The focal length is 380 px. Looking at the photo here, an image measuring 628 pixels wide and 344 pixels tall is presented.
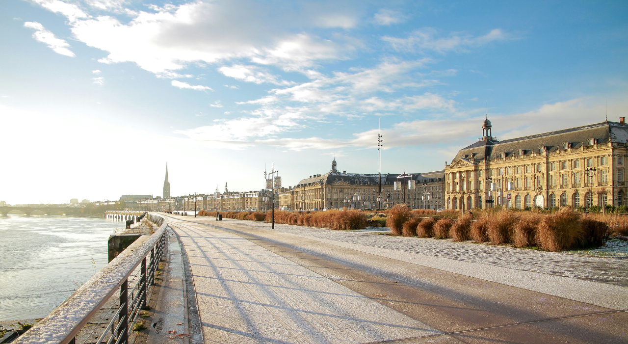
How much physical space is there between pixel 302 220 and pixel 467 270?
91.5ft

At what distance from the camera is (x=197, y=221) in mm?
50188

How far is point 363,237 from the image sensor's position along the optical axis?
21031 mm

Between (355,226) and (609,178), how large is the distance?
5989 cm

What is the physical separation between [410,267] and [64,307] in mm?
9403

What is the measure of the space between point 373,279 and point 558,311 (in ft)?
12.2

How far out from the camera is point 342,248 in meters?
15.7

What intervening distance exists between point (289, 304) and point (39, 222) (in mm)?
88275

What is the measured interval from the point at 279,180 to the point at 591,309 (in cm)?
3548

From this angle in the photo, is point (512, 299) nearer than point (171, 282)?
Yes

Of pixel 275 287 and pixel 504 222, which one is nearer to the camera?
pixel 275 287

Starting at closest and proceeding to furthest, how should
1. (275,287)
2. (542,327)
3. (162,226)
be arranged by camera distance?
(542,327), (275,287), (162,226)

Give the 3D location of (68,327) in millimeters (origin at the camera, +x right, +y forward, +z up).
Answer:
(-1392, 2141, -881)

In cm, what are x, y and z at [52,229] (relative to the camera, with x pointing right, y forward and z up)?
(-3337, 4803, -738)

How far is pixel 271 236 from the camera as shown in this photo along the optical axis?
73.0 ft

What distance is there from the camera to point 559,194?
74125mm

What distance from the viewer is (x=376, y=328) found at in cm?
526

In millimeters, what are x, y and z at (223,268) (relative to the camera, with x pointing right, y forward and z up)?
(-2485, 10398, -2668)

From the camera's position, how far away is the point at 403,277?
30.0ft

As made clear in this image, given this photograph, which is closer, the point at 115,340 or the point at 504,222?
the point at 115,340

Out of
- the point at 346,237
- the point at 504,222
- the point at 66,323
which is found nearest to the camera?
the point at 66,323

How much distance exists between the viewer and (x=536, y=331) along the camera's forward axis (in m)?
5.14

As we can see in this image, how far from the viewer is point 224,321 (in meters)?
5.59
